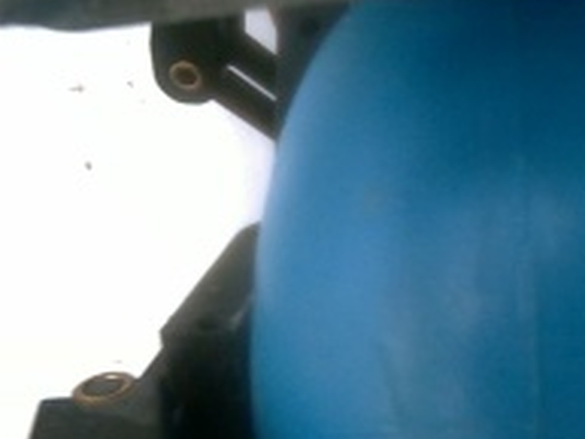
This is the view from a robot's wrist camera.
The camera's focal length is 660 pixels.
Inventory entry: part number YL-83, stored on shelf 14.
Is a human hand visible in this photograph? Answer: No, a human hand is not visible in this photograph.
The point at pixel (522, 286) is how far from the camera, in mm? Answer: 61 millimeters
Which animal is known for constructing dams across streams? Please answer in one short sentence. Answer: The beaver is known for constructing dams across streams.
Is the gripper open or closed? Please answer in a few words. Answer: Not clear from this view.
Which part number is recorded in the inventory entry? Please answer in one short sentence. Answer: The recorded part number is YL-83.
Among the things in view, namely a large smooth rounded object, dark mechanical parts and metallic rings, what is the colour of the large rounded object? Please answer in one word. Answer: Blue
